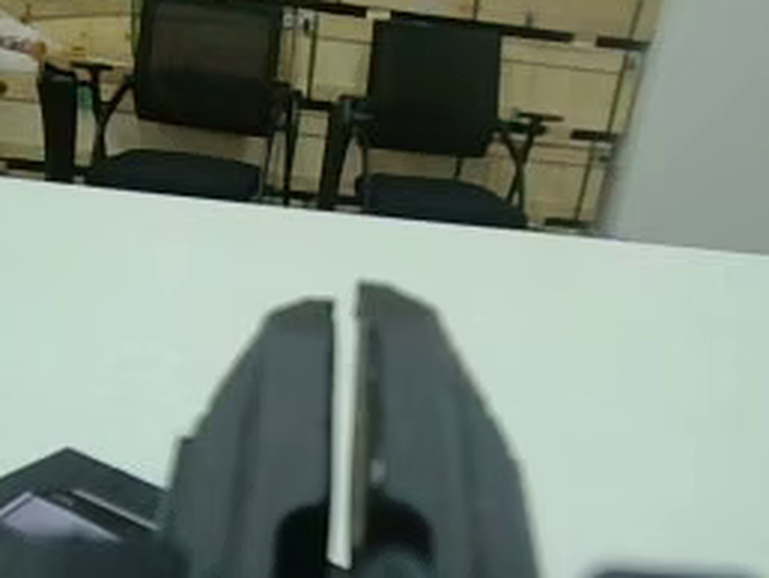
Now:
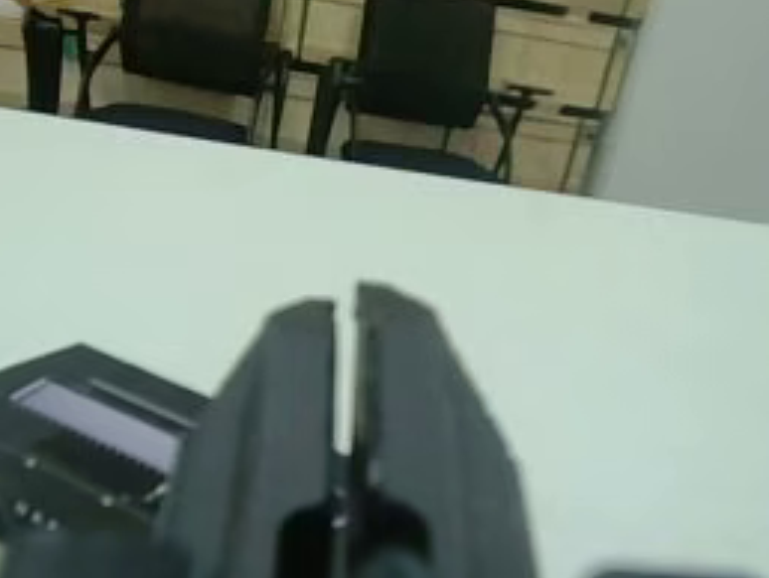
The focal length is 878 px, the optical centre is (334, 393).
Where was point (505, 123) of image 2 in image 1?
[516, 150]
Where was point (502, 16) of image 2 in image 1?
[508, 45]
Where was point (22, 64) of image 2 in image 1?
[38, 116]
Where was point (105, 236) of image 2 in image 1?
[106, 311]
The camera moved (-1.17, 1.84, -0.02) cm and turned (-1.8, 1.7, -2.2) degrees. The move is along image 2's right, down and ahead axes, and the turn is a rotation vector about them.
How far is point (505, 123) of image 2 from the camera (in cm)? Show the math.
In image 1: (516, 150)
Lens distortion: small
With the camera's turn undone = (516, 150) rotated by (1.8, -1.7, 2.2) degrees = (500, 128)
Disparity in x = 500 − 505 = -5 px, too small to triangulate
Depth by eye ≈ 249.7 cm
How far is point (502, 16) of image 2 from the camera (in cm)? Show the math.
In image 1: (508, 45)
Lens distortion: small
With the camera's turn undone = (508, 45) rotated by (1.8, -1.7, 2.2) degrees = (497, 21)
Disparity in x = 497 − 502 = -5 px, too small to triangulate
Depth by eye ≈ 246.8 cm
